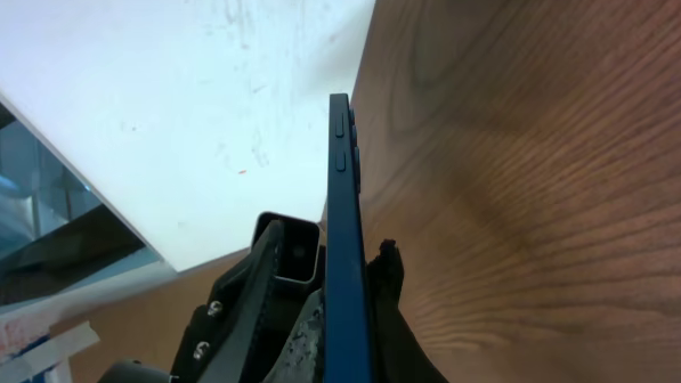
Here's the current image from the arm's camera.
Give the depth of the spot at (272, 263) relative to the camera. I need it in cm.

12.9 cm

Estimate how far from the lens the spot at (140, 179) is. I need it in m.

0.476 m

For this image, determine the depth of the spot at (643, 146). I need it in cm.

19.1 cm

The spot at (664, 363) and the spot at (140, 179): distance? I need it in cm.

53.1 cm

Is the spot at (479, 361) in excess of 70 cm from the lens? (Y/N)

N

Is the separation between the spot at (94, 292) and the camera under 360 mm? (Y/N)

N

